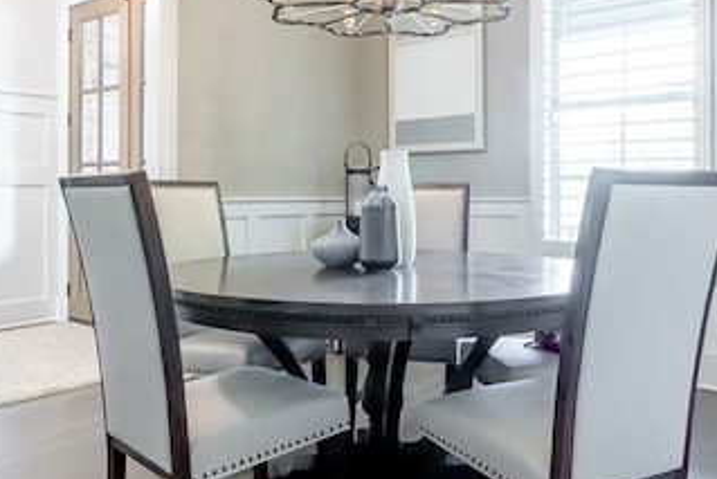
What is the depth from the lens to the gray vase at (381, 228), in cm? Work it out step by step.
Edge pixels: (378, 185), (379, 270)
True size parallel to the image plane ≈ 25.8 cm
Size in the image = sqrt((379 - 378)^2 + (270 - 185)^2) = 85 px
Focal length ≈ 690 px
Distance from the camera = focal length * true size / size in the image = 690 * 25.8 / 85 = 209.4 cm
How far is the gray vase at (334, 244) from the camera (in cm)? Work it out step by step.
Edge pixels: (320, 264), (356, 233)
True size parallel to the image plane ≈ 14.8 cm
Size in the image = sqrt((356 - 320)^2 + (264 - 233)^2) = 48 px
Distance from the camera = focal length * true size / size in the image = 690 * 14.8 / 48 = 212.8 cm
